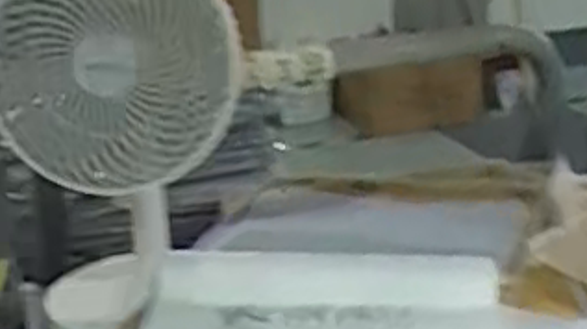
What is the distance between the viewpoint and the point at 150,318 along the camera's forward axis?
727 millimetres

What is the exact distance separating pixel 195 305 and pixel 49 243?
1.437 feet

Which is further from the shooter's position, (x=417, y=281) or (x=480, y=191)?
(x=480, y=191)

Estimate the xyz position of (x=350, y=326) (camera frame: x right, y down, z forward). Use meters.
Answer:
(0.036, 0.102, 0.693)

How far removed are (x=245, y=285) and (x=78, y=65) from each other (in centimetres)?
18.4

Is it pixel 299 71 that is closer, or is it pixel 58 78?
pixel 58 78

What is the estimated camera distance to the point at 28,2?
675mm

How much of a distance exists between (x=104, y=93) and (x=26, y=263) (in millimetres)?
523

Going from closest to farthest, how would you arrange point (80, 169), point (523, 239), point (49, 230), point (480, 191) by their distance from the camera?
point (80, 169), point (523, 239), point (480, 191), point (49, 230)

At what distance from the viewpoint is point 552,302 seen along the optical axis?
73.5 cm

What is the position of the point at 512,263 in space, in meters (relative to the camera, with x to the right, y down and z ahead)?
(0.152, 0.069, 0.767)

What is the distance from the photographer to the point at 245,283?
28.97 inches

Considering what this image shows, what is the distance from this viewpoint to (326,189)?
94.1 centimetres

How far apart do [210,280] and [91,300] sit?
4.27 inches

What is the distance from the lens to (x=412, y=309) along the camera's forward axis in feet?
2.358

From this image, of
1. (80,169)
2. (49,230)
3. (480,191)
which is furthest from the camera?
(49,230)

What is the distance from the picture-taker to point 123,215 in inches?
42.45

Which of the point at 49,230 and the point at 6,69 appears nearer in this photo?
the point at 6,69

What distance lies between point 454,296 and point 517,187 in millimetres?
188

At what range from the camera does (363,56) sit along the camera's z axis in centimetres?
93.6

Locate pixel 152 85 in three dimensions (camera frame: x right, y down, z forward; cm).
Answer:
(-8.7, -4.9, 68.5)

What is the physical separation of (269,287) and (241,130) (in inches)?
16.97

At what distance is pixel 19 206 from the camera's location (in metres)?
1.077
